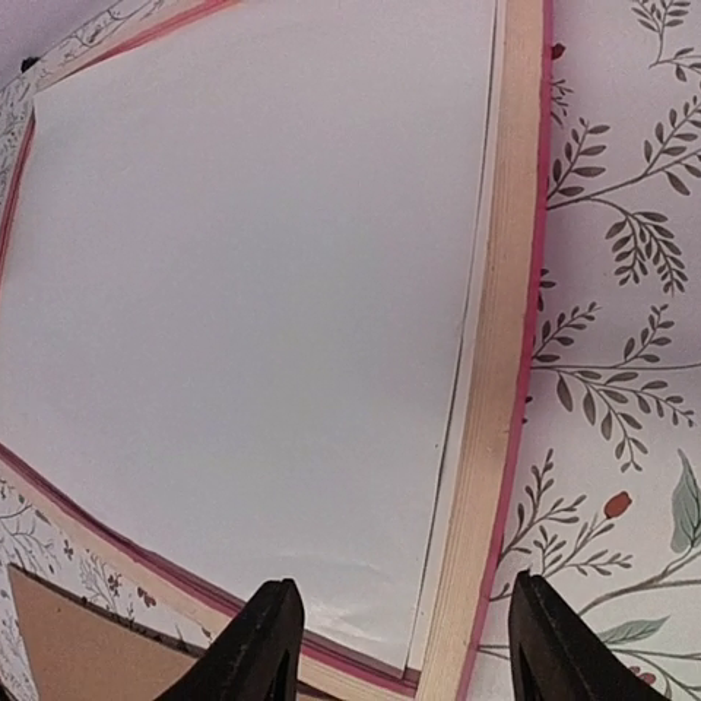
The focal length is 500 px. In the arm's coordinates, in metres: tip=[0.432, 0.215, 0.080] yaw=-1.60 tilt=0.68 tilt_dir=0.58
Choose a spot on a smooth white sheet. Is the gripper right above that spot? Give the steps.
Smooth white sheet: at (238, 269)
Spot straight below the gripper: (483, 530)
Gap right in the image: about -0.111 m
Gap up in the image: about 0.102 m
Image right, in the arm's axes = (cos(yaw), sin(yaw)) = (cos(-1.60), sin(-1.60)) = (-0.029, -1.000)
Image up, in the arm's axes = (-sin(yaw), cos(yaw)) = (1.000, -0.029)
Move = gap right * image right + gap up * image up = -0.111 * (-0.029, -1.000) + 0.102 * (1.000, -0.029) = (0.105, 0.108) m
Goal = tip + move = (0.432, 0.215) + (0.105, 0.108) = (0.537, 0.323) m
Distance to move = sqrt(0.105^2 + 0.108^2) = 0.151 m
Lined up (within 0.02 m)? 0.151 >= 0.02, so no
